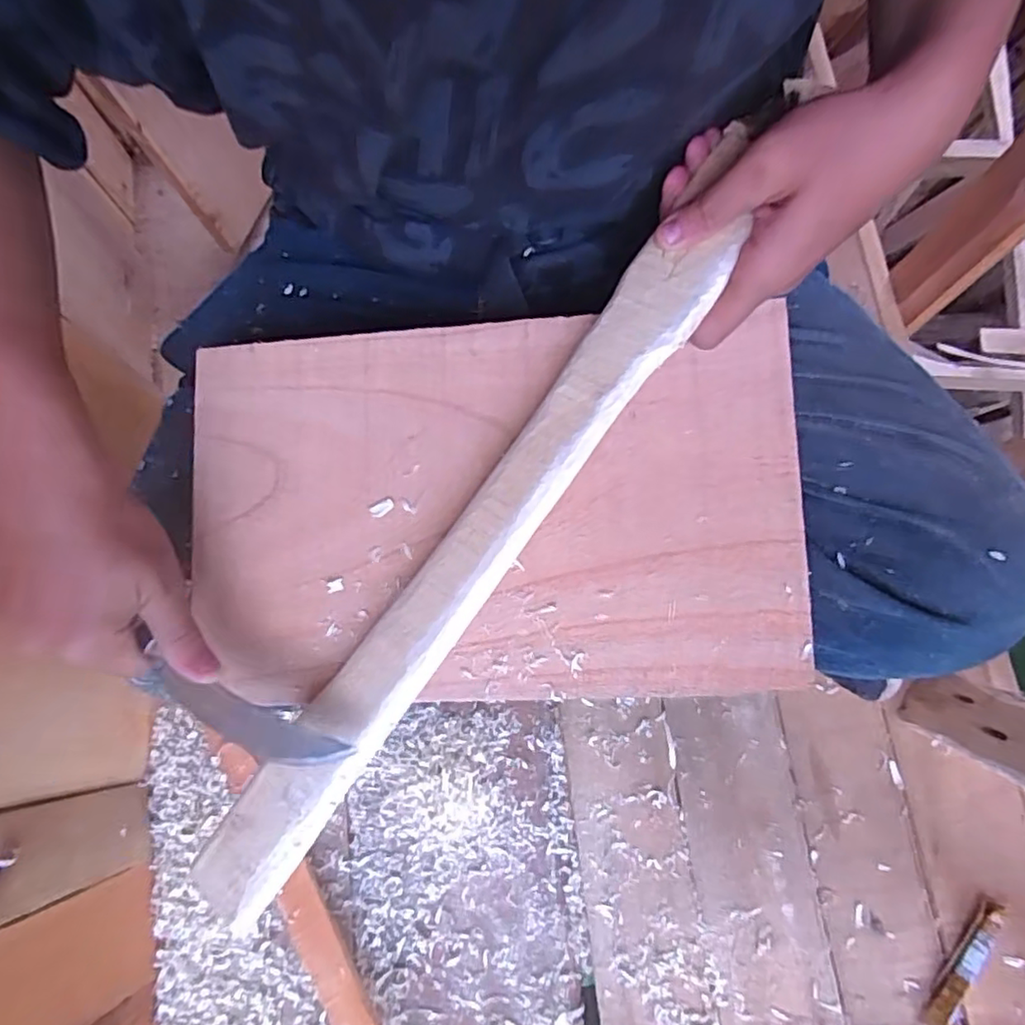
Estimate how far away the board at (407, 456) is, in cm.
34.9
